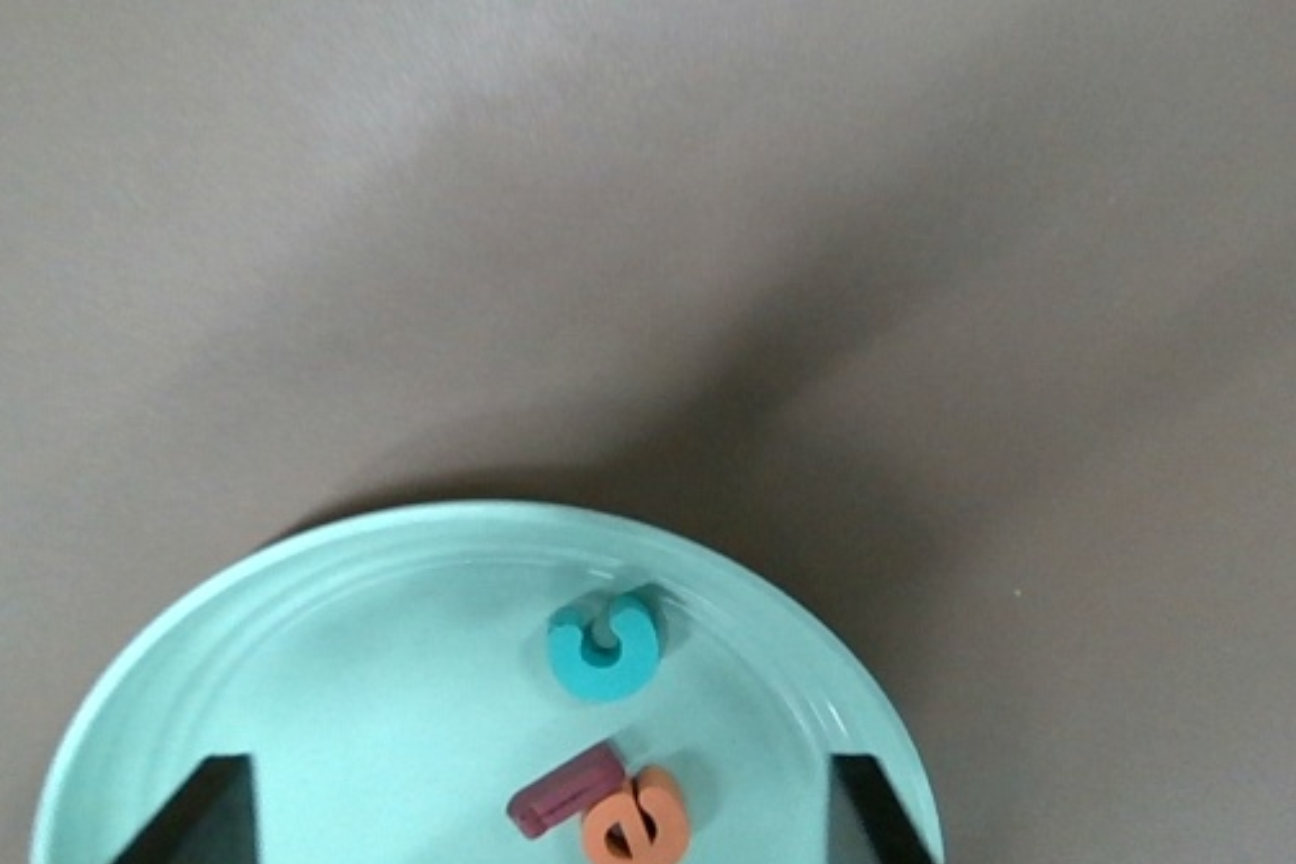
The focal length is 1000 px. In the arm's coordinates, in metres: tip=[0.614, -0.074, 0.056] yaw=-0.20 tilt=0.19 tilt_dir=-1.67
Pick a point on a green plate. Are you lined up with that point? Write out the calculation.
Green plate: at (294, 729)
Where the gripper would land: (553, 632)
Offset right in the image: about -0.058 m
Offset up in the image: about -0.024 m
Image right, in the arm's axes = (cos(yaw), sin(yaw)) = (cos(-0.20), sin(-0.20)) = (0.980, -0.199)
Image up, in the arm's axes = (-sin(yaw), cos(yaw)) = (0.199, 0.980)
Move = offset right * image right + offset up * image up = -0.058 * (0.980, -0.199) + (-0.024) * (0.199, 0.980) = (-0.062, -0.012) m
New position = tip + move = (0.614, -0.074) + (-0.062, -0.012) = (0.552, -0.086) m
Distance to move = sqrt((-0.062)^2 + (-0.012)^2) = 0.063 m
Lined up (within 0.02 m)? 0.063 >= 0.02, so no
